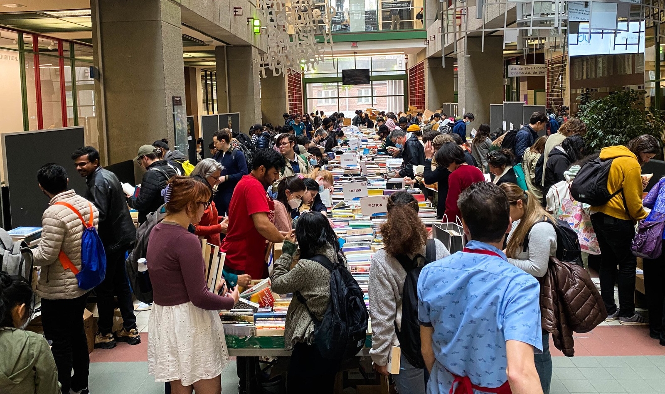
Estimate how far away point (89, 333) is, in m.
5.375
